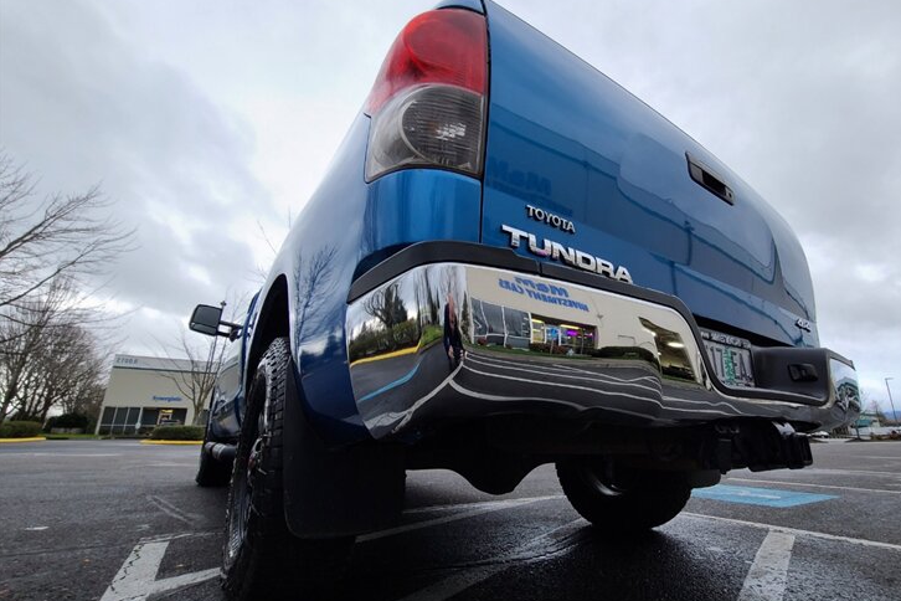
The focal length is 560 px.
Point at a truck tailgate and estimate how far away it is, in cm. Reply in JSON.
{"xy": [631, 190], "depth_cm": 164.3}
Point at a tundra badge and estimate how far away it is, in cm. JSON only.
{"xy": [566, 255], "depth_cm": 138.7}
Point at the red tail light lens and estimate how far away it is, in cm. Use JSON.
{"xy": [431, 96], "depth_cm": 134.1}
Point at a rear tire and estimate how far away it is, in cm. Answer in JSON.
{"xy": [263, 514], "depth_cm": 154.6}
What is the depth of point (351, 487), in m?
1.541
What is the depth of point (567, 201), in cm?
145.5
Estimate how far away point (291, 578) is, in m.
1.594
